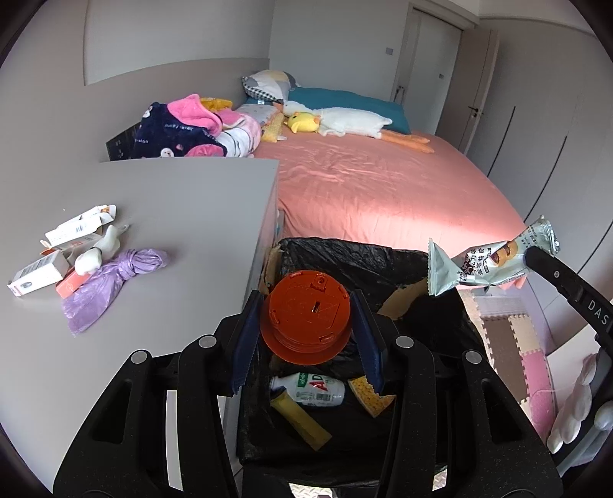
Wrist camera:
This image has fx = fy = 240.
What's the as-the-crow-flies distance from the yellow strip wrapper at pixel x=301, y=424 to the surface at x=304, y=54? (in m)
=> 3.124 metres
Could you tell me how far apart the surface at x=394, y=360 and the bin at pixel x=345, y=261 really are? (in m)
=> 0.352 metres
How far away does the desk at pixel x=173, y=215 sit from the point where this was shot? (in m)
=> 0.290 metres
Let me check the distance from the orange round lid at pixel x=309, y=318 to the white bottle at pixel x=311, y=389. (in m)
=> 0.375 metres
